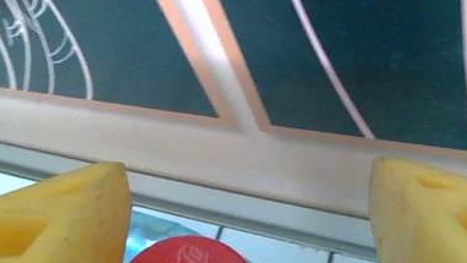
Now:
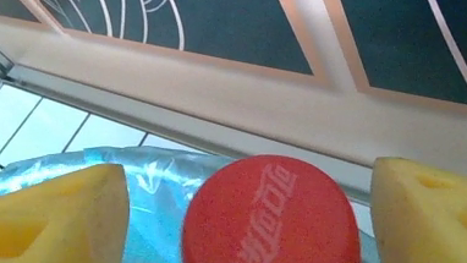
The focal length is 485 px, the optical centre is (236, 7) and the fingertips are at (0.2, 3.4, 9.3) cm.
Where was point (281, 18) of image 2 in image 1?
[186, 66]
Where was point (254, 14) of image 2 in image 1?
[160, 62]
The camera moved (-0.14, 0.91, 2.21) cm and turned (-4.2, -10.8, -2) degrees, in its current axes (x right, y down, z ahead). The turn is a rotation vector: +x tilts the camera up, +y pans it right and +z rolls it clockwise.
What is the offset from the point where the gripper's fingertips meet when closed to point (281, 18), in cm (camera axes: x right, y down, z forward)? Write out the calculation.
Same point in image 1: (186, 66)
Lens distortion: small
With the camera's turn undone = (186, 66) rotated by (4.2, 10.8, 2) degrees = (276, 30)
Disparity in y = 30 - 18 = 12 px
Pixels from centre = 30 - 7 = 23 px
Depth = (focal length × move down - pixels from centre × move ahead) / disparity = (485 × 0.91 - 23 × 2.21) / 12 = (441.35 - 50.83) / 12 = 390.52 / 12 = 32.5 cm
Right of the camera = (x - centre x) × depth / focal length = (281 - 236) × 32.5 / 485 = 3.0 cm
Down from the camera = (y - centre y) × depth / focal length = (18 - 7) × 32.5 / 485 = 0.7 cm
From the fingertips = (right, down, depth) - fingertips = (3.0, 0.7, 32.5) - (0.2, 3.4, 9.3) = (2.8, -2.7, 23.2) cm
Is that point where the fingertips would close? no
